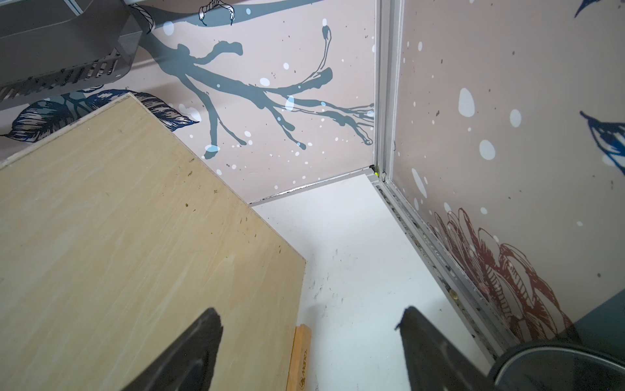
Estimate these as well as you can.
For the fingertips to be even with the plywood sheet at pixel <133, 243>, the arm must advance 2.9 inches.
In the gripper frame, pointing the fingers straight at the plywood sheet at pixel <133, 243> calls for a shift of 5.6 inches to the left and 0.9 inches down.
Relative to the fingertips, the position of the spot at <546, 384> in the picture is lower.
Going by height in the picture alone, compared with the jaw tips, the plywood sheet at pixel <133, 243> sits higher.
